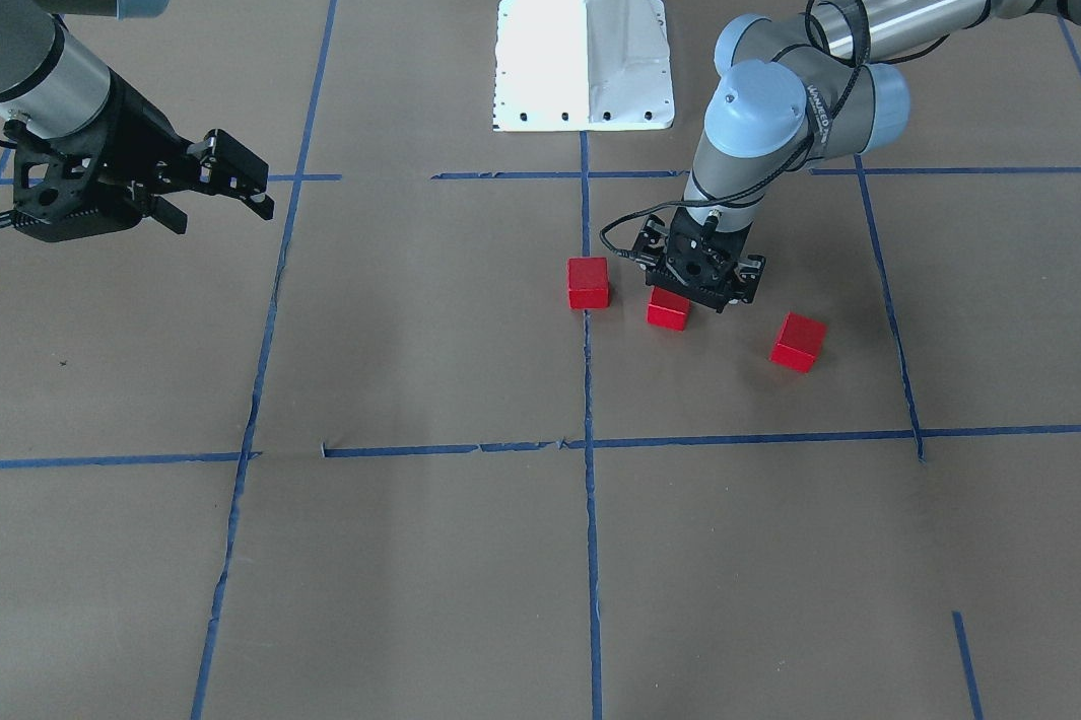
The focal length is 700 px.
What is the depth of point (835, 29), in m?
0.706
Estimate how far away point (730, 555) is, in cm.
78.7
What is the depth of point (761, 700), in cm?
72.8
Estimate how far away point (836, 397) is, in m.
0.877
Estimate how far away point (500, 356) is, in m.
0.880
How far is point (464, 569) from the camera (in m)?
0.772
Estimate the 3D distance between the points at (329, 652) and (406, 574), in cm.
10.5
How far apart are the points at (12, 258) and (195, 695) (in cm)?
61.6
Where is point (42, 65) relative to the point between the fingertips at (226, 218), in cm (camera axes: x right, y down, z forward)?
0.1, -5.9, -21.0
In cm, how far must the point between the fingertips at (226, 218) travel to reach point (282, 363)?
23.4
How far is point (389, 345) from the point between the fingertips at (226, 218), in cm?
25.0
